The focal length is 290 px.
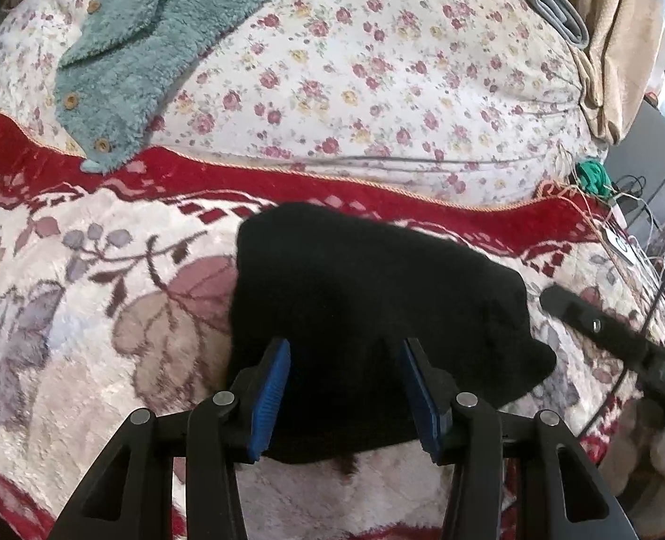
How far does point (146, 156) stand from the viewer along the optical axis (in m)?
0.309

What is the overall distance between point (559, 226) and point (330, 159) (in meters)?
0.452

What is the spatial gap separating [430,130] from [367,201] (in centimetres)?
18.0

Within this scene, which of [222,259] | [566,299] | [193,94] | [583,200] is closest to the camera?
[566,299]

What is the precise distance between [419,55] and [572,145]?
465 mm

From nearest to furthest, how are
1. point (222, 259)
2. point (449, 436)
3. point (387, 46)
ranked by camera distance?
point (449, 436), point (222, 259), point (387, 46)

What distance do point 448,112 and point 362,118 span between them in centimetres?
16.7

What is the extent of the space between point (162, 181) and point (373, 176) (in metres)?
0.308

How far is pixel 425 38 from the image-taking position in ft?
1.192

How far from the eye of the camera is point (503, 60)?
1.262ft

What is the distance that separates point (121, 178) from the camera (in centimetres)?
25.9

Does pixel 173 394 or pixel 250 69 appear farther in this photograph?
pixel 250 69

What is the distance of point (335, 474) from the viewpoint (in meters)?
0.148

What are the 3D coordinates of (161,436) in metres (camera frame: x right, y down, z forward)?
(-0.051, 0.048, 0.063)

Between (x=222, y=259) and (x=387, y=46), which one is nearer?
(x=222, y=259)

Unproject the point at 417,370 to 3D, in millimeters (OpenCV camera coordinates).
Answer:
(30, 35, 94)

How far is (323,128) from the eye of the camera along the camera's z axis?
1.259 feet

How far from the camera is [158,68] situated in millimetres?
267

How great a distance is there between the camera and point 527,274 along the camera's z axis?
0.402 meters

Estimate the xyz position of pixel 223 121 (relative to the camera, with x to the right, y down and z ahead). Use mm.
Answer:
(-155, -210, 349)

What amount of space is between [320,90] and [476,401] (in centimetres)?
42.3

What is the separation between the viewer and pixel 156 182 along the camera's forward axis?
297mm

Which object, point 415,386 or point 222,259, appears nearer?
point 415,386
